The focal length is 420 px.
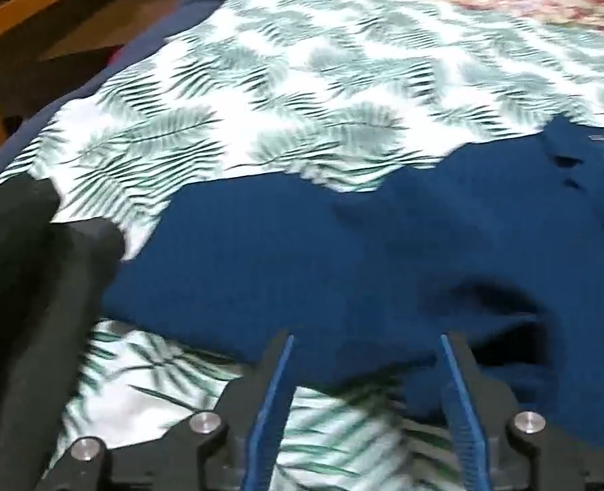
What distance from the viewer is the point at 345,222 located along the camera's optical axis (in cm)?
24.8

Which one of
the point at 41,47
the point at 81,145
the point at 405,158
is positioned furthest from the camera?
the point at 41,47

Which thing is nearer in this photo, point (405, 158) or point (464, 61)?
point (405, 158)

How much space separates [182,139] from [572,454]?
0.359 m

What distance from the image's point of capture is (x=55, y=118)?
1.277ft

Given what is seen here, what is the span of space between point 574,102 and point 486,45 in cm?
18.4

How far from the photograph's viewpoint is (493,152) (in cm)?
29.5

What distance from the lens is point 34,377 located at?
16.4cm

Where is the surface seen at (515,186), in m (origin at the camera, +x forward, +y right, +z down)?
(0.266, 0.151, -0.043)

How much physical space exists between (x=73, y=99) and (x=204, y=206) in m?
0.308

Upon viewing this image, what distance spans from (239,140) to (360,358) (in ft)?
0.735

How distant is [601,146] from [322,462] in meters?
0.368

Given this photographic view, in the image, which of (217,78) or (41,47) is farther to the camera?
(41,47)

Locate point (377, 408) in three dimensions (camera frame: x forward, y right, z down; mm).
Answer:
(183, 33, 77)

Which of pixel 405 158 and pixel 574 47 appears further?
pixel 574 47

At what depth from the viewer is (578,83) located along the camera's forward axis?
17.59 inches

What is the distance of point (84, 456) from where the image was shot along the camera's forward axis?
2.64 inches

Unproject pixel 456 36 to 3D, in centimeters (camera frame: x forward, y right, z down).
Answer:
(54.8, 22.9, -32.5)

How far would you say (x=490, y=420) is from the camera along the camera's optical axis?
0.073 metres

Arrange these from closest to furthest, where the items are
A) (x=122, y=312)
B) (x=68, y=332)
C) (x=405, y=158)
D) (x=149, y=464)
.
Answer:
(x=149, y=464)
(x=68, y=332)
(x=122, y=312)
(x=405, y=158)

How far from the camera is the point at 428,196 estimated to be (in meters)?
0.252

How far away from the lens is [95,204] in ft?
0.985

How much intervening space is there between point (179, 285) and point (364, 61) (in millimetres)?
364
